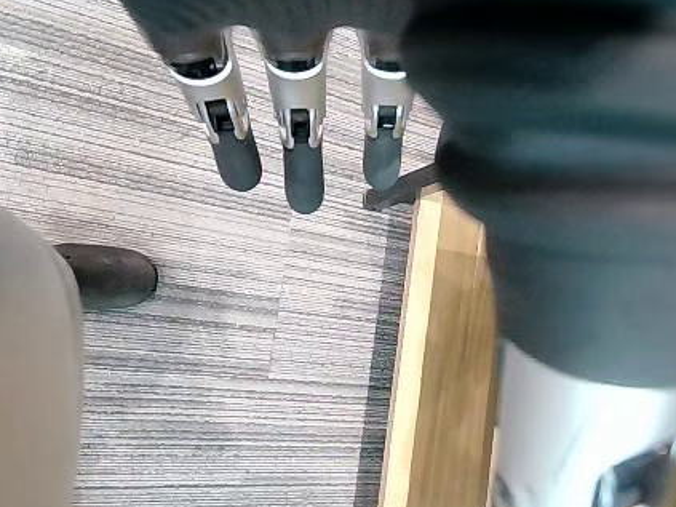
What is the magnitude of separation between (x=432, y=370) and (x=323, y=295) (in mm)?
160

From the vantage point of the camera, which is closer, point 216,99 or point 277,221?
point 216,99

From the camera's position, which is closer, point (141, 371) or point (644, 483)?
point (644, 483)

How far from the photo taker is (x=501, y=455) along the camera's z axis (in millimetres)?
78

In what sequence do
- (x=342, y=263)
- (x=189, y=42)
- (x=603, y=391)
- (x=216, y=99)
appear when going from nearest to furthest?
(x=603, y=391)
(x=189, y=42)
(x=216, y=99)
(x=342, y=263)

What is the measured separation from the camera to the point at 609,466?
64 mm

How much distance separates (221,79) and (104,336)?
450mm

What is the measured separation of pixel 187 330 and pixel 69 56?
308mm

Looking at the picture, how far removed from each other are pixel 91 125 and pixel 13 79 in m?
0.079

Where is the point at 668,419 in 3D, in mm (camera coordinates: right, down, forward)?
(40, 20, 59)

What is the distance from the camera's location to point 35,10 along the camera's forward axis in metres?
0.483

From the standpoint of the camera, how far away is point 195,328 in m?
0.535

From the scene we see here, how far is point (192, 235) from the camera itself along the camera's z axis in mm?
537

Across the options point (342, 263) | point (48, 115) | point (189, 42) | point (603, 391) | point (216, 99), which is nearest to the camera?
point (603, 391)

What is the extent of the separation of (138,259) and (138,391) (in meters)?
0.142

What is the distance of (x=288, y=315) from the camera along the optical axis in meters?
0.581

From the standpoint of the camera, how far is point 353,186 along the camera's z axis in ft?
2.050

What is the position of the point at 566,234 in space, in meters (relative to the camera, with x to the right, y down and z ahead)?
(0.025, -0.002, 0.054)

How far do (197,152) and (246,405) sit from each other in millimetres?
297

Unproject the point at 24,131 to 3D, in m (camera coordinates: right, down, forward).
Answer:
(-0.310, -0.120, 0.474)

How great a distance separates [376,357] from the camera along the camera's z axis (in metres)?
0.630

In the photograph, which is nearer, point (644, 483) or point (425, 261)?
point (644, 483)

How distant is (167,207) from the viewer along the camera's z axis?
526mm
